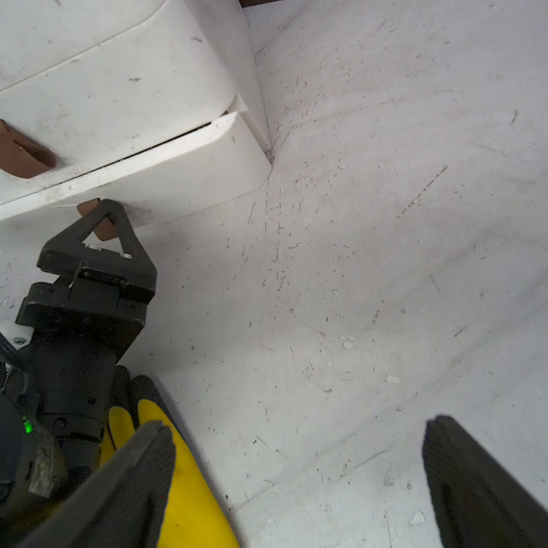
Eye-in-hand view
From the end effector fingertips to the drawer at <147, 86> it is 19.1 centimeters.
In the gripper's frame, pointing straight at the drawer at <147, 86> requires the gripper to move up.
